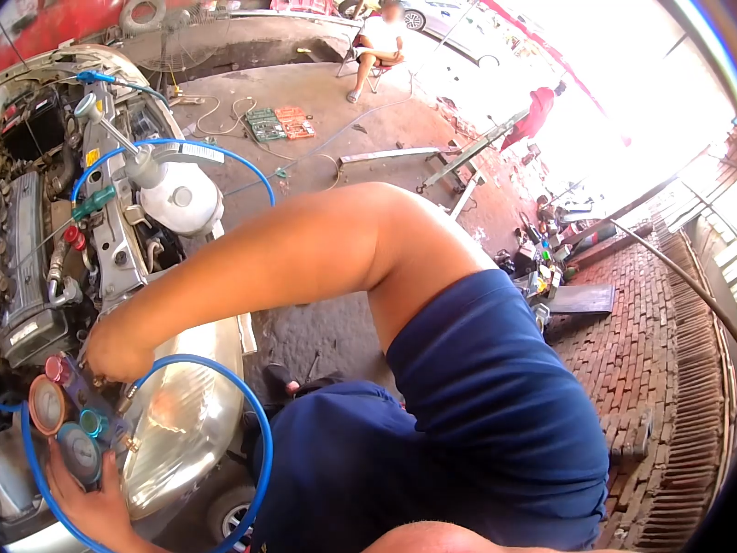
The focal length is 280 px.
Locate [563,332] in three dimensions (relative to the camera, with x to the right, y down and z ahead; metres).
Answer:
(2.087, 0.580, 2.438)

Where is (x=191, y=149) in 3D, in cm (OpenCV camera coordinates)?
(-30.5, -22.5, 38.7)

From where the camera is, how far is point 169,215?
18.28 inches

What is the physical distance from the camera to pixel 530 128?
1.896 meters

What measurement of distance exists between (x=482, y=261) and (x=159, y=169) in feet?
1.732

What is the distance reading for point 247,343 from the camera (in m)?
0.573

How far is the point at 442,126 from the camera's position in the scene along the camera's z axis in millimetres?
3047

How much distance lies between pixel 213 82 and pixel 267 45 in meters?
1.530

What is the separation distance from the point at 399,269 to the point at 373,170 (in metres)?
2.226

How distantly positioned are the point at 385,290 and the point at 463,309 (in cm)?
6.1

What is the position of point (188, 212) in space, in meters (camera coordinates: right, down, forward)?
(-0.383, -0.140, 0.509)

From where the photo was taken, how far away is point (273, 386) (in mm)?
1342

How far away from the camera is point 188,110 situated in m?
1.765

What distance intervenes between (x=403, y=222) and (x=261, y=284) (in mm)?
113

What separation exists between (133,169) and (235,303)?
0.390 meters

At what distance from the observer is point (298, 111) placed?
7.173ft

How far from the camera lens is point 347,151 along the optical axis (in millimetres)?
2167

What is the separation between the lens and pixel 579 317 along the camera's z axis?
2.369 metres
